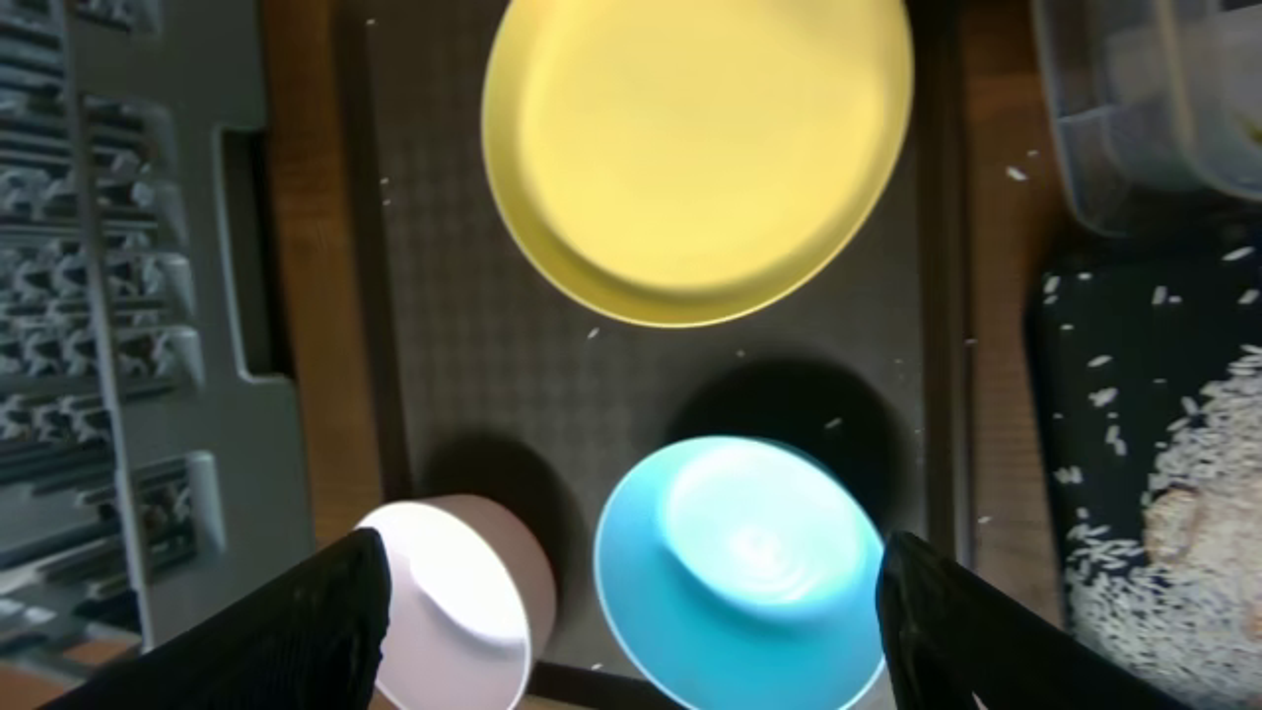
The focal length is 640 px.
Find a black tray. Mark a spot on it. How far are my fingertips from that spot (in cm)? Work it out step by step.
Where the fingertips would meet: at (623, 587), depth ≈ 9.5 cm
Black tray: at (549, 391), depth ≈ 32.6 cm
Ahead = object depth - fingertip depth = 32.6 - 9.5 = 23.1 cm
Right of the fingertips ≈ -3.8 cm
Down from the fingertips ≈ -1.5 cm
Total distance = √(ahead² + right² + down²) = √(23.1² + (-3.8)² + (-1.5)²) = 23.5 cm
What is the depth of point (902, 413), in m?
0.260
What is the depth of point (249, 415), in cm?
37.5
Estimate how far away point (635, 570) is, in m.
0.288
